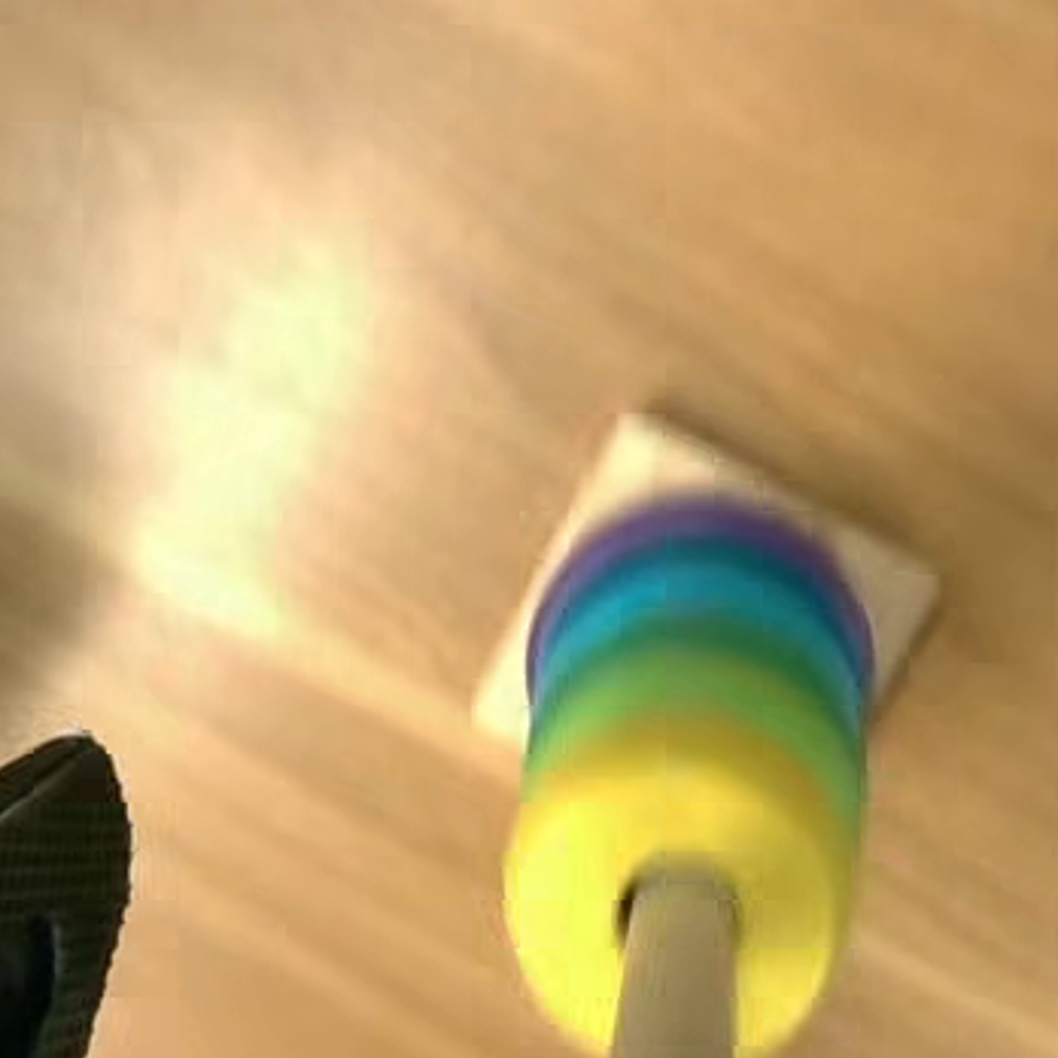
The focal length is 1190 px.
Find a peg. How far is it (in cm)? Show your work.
Location: (679, 974)
Endpoints: (623, 979), (733, 982)
Span in the image = sqrt((733 - 623)**2 + (982 - 979)**2) = 110 px
True span ~ 1.3 cm
Depth = focal length * true span / span in the image = 1190 * 1.3 / 110 = 14.1 cm
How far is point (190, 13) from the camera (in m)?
0.294
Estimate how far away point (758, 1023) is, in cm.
16.3
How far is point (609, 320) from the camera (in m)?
0.294
